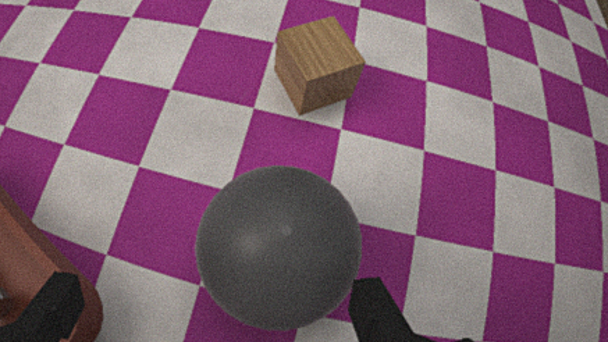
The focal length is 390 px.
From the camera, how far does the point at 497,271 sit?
0.196m

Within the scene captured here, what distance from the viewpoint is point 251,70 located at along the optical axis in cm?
22.3

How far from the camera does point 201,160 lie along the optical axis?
19.8 centimetres

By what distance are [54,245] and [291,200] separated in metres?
0.135

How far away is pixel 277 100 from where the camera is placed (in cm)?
21.7

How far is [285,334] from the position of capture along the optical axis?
0.172m

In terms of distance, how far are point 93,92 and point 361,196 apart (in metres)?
0.167

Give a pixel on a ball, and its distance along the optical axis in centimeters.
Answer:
(278, 248), 12.1 centimeters

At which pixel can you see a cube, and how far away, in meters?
(317, 64), 0.188 meters

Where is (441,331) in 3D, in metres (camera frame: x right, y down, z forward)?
(0.073, 0.083, 0.181)

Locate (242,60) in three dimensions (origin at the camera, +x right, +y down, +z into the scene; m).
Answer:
(-0.036, -0.067, 0.225)

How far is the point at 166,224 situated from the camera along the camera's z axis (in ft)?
0.600

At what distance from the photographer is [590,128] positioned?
24.6 centimetres

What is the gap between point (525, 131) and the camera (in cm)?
23.4
